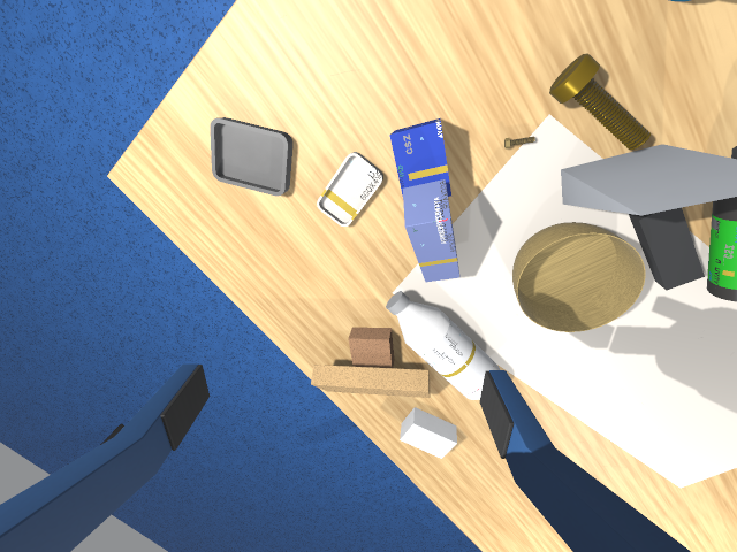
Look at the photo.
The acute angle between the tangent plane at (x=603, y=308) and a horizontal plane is 86 deg.
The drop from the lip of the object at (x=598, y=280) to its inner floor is 4.7 cm.
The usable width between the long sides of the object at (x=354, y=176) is 4.3 cm.
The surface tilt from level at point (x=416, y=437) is 0 deg.
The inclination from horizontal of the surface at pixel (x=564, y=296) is 0 deg.
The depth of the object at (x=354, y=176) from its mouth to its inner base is 0.8 cm.
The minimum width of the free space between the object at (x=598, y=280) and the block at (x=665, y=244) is 1.9 cm.
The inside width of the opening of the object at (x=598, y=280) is 12.1 cm.
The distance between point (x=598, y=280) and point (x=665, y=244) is 7.2 cm.
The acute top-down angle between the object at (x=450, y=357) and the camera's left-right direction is 43 deg.
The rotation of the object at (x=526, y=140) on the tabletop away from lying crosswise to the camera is 10 deg.
